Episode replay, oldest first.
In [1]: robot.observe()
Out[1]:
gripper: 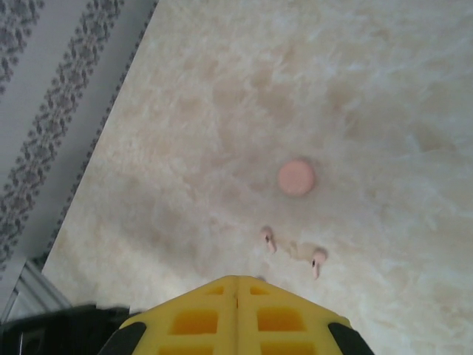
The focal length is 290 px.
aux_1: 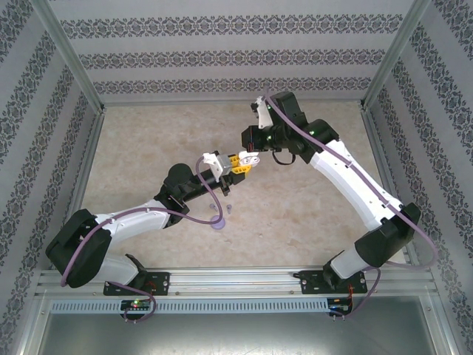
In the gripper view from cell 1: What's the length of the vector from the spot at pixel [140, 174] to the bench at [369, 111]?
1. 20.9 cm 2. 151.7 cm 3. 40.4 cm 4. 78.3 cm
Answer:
3
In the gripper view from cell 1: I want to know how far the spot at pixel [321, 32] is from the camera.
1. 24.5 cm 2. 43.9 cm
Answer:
2
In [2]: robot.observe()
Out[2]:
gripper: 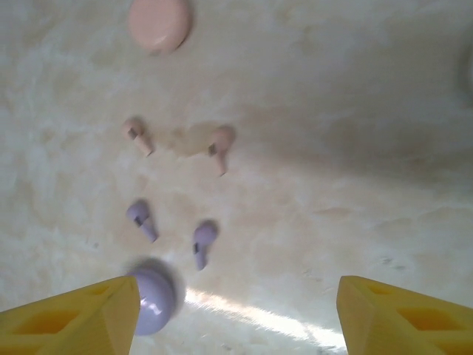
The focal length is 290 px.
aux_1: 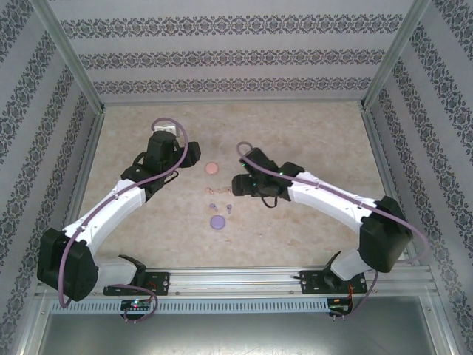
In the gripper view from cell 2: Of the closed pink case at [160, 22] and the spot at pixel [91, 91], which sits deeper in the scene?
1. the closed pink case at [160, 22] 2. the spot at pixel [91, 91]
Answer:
2
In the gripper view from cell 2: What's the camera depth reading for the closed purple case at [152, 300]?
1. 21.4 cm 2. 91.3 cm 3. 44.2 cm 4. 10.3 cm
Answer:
1
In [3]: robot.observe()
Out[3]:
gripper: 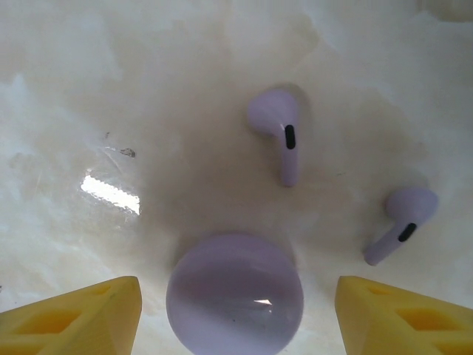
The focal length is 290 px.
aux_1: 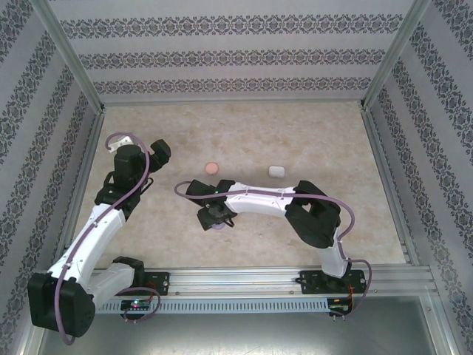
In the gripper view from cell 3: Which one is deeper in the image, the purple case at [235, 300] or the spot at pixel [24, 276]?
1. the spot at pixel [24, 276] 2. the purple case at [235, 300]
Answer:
1
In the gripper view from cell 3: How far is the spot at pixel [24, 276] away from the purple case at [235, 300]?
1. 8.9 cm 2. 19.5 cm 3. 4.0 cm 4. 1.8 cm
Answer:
1
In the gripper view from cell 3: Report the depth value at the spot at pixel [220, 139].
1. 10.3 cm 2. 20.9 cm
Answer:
1
